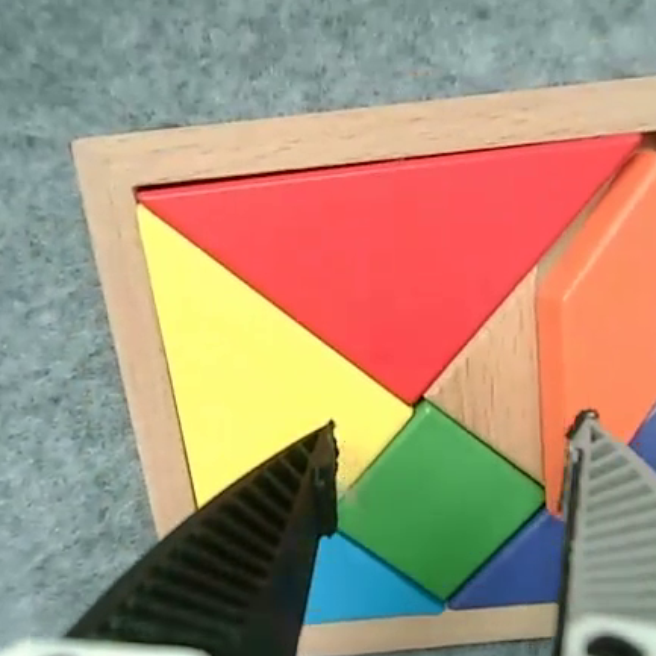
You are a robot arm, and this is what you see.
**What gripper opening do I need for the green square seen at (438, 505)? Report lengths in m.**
roughly 0.035 metres

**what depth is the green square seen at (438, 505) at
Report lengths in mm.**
roughly 149 millimetres

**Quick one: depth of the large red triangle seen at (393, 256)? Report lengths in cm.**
roughly 13.2 centimetres

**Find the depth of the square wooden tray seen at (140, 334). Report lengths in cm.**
roughly 13.7 centimetres

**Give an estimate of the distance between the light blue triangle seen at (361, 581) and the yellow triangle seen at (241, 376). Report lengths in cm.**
roughly 5.5 centimetres

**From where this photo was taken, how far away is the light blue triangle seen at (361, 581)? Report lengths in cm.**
roughly 15.6 centimetres

